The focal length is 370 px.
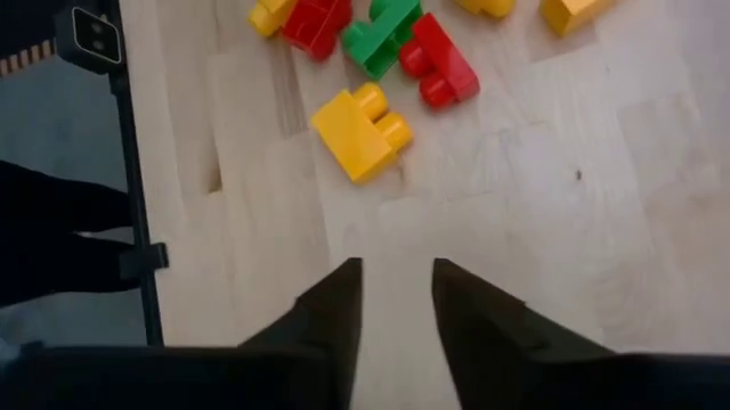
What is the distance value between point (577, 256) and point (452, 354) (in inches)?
8.57

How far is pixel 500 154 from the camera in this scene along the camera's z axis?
281 mm

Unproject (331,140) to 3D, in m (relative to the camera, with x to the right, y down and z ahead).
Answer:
(-0.027, -0.052, 0.285)

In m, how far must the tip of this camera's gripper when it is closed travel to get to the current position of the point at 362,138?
0.184

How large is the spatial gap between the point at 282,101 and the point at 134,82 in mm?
175

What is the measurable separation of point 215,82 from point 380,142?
7.40 inches

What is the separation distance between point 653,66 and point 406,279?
0.234 meters

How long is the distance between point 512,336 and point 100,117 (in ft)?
5.882

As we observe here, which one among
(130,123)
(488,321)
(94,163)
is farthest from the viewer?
(94,163)

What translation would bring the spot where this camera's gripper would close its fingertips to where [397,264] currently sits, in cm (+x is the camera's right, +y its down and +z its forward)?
(1.4, 2.7, 18.7)

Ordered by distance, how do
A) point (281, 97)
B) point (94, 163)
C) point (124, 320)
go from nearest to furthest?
point (281, 97), point (124, 320), point (94, 163)

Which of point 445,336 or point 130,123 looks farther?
point 130,123

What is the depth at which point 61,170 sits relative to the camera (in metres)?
1.477

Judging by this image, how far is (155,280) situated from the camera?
1.174 ft

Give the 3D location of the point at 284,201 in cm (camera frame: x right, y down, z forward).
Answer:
(-7.3, -0.6, 32.6)

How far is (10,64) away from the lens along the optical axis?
1.594m

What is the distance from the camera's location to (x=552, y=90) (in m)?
0.273

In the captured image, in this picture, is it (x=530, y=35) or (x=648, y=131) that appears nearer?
(x=648, y=131)

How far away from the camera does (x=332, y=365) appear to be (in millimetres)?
57

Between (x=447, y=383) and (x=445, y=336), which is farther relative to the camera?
(x=447, y=383)

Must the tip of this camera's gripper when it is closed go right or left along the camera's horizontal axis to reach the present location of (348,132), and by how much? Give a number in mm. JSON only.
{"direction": "left", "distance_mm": 25}

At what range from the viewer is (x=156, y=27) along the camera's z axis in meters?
0.374

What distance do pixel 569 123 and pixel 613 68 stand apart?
0.048 m

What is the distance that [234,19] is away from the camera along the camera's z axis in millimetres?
350

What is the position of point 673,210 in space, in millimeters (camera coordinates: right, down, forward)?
(210, 2, 249)

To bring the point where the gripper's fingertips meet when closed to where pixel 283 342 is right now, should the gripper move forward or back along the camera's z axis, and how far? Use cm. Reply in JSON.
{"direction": "back", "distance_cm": 5.1}

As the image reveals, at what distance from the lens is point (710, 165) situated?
0.804 ft
